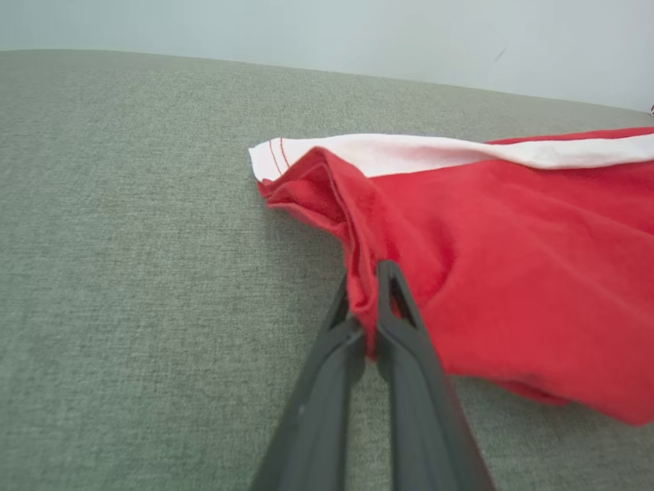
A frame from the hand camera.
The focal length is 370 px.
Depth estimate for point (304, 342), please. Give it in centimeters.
~13.6 cm
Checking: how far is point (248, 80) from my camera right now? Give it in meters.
~0.284 m
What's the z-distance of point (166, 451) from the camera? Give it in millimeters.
~112 mm
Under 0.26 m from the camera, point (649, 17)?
No
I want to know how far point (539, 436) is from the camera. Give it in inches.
~4.7 in
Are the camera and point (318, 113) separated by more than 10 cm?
Yes
